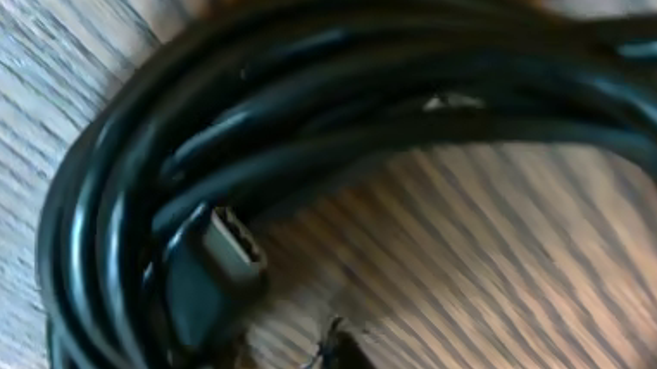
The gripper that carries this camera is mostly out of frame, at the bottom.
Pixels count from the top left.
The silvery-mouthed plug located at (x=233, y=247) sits 3 centimetres from the gripper's fingertips.
